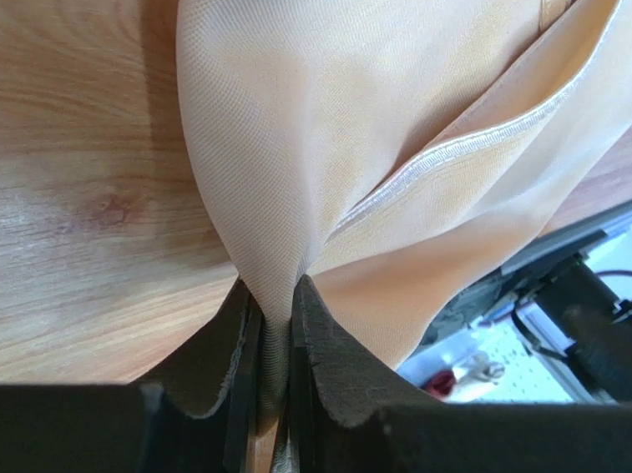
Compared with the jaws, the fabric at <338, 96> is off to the right.
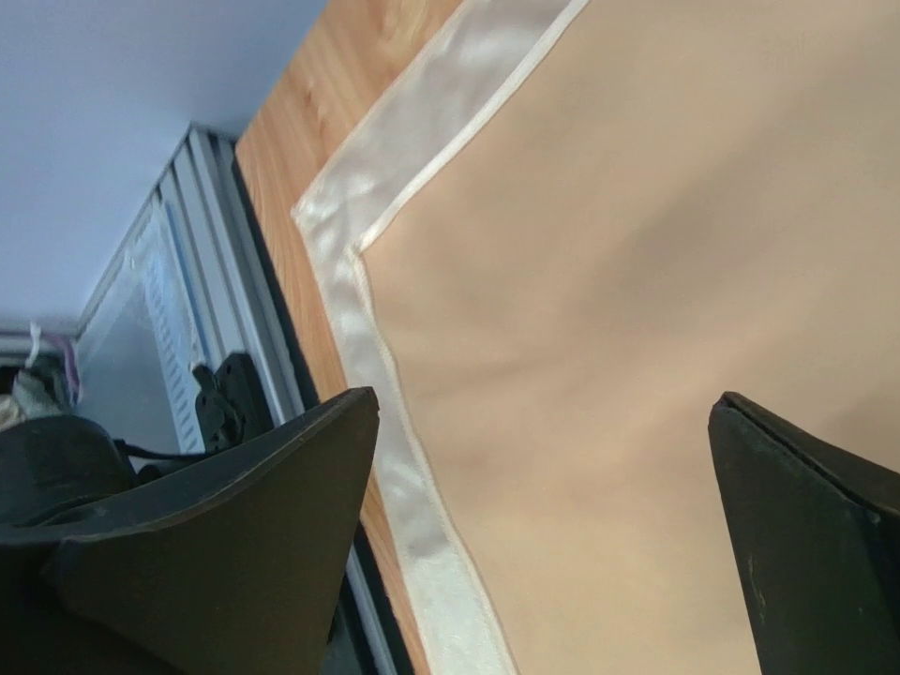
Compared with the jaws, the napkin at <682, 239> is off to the right.
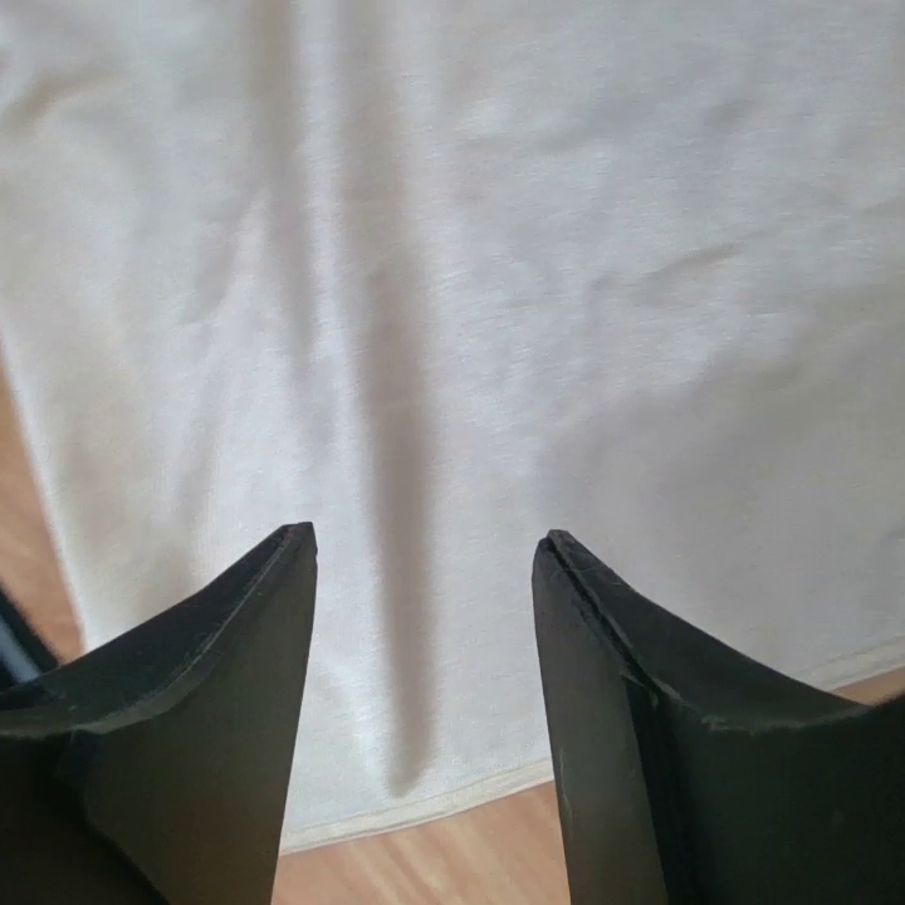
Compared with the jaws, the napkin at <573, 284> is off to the right.
